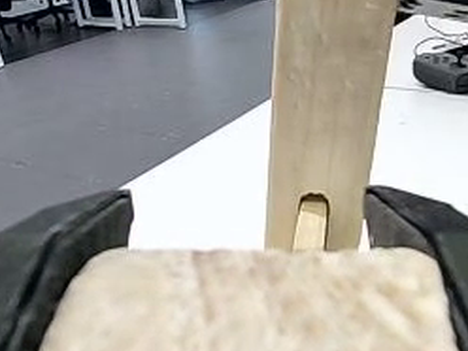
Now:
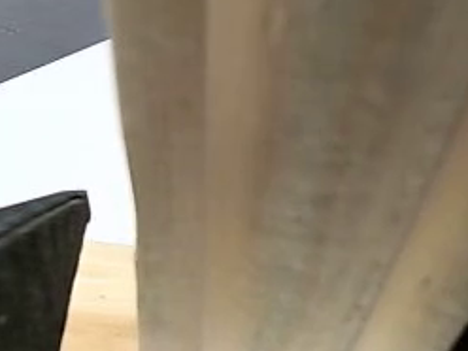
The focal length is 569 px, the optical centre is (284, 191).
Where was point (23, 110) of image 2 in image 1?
hidden
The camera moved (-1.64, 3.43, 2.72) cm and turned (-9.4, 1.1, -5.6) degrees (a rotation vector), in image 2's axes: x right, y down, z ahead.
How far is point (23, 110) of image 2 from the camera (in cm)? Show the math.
Same point in image 1: hidden, so can't triangulate
Depth by eye: about 45.7 cm
